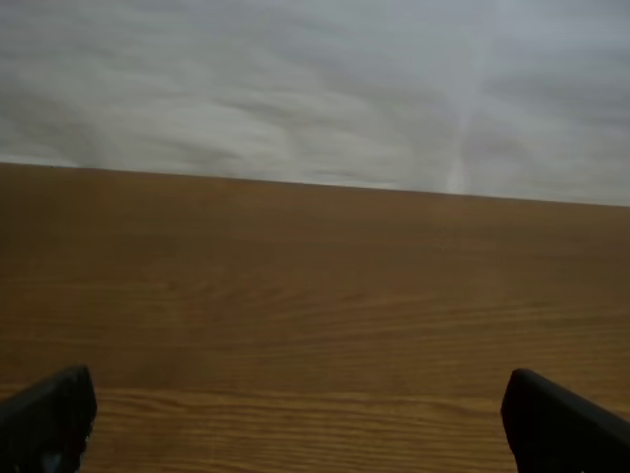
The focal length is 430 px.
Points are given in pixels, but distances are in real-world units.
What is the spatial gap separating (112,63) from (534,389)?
0.620m

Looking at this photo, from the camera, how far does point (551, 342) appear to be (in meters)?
0.393

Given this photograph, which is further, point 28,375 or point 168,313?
point 168,313

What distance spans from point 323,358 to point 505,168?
46.6 centimetres

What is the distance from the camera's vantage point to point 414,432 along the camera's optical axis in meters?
0.296

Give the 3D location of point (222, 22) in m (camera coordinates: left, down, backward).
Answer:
(0.118, -0.272, -0.537)

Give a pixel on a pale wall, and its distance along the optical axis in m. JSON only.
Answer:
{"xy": [303, 79], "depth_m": 0.576}

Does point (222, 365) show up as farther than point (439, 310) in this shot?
No

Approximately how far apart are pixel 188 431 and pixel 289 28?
1.575 ft

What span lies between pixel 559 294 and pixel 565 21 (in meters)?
0.356

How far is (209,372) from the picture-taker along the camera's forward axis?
323 millimetres

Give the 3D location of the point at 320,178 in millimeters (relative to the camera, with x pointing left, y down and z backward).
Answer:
(-8, -89, -650)

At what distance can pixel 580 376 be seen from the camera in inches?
14.18

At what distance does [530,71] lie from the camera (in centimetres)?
58.8

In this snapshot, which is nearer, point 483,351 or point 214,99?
point 483,351

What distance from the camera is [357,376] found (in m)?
0.336

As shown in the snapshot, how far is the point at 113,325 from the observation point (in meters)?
0.356

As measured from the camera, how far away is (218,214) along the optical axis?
0.538 m
